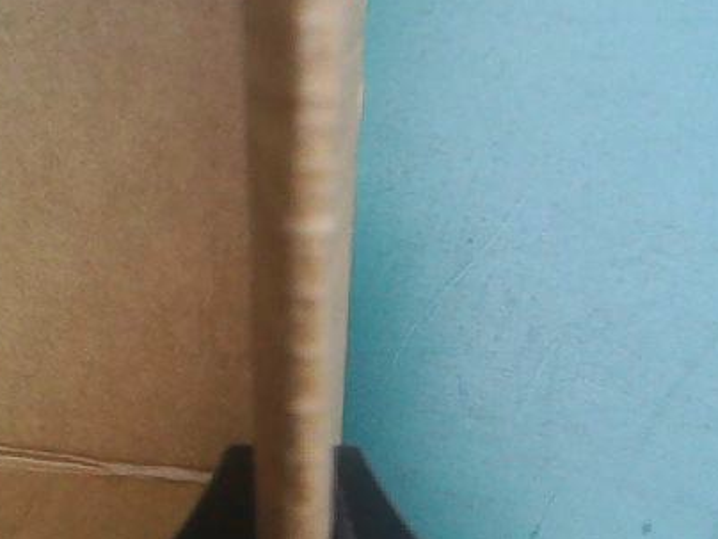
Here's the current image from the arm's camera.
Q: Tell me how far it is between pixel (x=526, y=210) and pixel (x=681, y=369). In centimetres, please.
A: It's about 7.8 centimetres.
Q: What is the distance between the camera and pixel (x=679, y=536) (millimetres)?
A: 314 millimetres.
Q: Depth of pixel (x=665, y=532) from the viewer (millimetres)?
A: Looks like 314 millimetres.
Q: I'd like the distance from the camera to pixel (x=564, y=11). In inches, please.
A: 14.0 inches or so.
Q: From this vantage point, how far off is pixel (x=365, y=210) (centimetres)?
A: It's about 34.4 centimetres away.
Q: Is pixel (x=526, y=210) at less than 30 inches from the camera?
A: Yes
